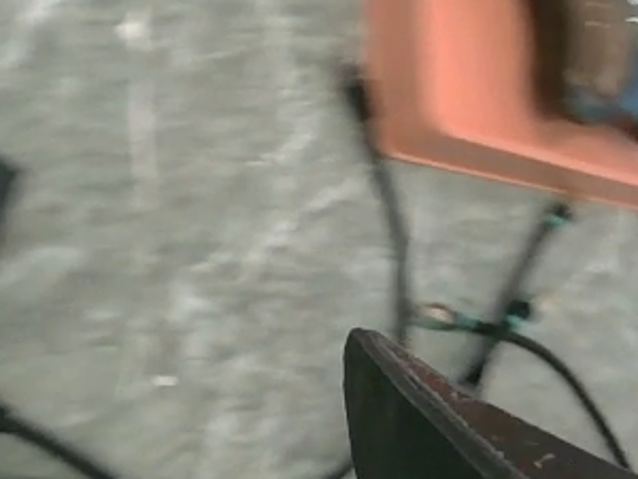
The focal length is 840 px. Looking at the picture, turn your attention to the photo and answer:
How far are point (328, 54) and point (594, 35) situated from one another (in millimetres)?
197

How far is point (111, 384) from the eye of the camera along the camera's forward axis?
0.345 m

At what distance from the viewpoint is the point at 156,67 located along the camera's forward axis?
38.5cm

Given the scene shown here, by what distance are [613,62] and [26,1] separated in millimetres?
403

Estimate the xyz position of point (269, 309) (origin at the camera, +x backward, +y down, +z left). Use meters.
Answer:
(-0.413, 0.035, 0.025)

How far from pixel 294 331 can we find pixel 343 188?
87 millimetres

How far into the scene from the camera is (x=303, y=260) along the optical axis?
435 millimetres

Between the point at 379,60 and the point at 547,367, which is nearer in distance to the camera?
the point at 379,60

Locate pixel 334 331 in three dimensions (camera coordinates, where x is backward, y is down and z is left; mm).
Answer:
(-444, 48, -7)

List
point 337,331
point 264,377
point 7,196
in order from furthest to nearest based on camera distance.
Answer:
point 337,331, point 264,377, point 7,196

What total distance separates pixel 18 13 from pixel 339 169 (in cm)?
19.5

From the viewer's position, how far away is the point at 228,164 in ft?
1.338

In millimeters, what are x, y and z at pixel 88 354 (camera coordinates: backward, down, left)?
(-339, 48, 97)

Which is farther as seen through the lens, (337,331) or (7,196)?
(337,331)

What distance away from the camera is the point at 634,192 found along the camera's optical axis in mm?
645

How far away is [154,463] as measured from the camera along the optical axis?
1.166 ft

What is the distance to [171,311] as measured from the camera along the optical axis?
14.66 inches

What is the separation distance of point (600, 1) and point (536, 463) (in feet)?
1.771

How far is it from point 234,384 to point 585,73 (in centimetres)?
31.3

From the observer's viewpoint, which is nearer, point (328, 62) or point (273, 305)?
point (273, 305)

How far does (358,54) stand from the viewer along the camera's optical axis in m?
0.486

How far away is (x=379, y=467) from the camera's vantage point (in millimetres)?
125

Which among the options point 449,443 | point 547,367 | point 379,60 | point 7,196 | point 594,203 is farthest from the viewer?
point 594,203
